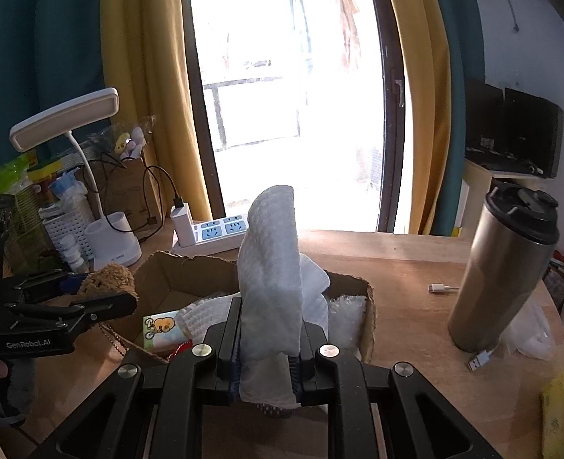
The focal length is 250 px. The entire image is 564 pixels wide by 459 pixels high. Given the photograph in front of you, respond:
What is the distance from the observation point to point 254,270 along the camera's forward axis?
8.5 cm

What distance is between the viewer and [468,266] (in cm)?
19.3

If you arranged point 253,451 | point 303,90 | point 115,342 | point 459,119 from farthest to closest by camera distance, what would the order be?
point 303,90
point 459,119
point 115,342
point 253,451

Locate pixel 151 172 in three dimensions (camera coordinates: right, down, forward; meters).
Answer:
(-0.249, -0.113, 0.419)

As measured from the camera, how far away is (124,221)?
397 mm

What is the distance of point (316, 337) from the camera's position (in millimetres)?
87

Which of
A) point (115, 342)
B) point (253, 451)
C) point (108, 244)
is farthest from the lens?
point (108, 244)

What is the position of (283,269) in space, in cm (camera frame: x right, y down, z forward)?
(0.0, 1.3, 8.0)

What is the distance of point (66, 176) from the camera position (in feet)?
1.07

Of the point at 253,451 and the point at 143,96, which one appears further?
the point at 143,96

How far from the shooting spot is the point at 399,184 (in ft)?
3.68

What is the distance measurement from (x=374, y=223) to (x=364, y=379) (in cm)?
136.7

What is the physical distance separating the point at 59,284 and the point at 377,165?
1.27 metres

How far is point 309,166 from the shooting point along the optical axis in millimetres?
1220

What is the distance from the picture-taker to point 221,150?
116.2cm

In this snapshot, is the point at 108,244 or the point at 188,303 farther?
the point at 108,244

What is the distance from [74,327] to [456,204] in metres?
1.15

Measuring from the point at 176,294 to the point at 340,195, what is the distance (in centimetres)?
111.1

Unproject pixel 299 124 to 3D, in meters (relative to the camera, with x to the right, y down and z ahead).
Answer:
(0.089, -0.505, 1.110)

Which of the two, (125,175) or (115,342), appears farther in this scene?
(125,175)

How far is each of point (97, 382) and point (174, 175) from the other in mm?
471

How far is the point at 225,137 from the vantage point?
1.13 meters

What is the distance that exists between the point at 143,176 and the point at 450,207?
105.7 centimetres
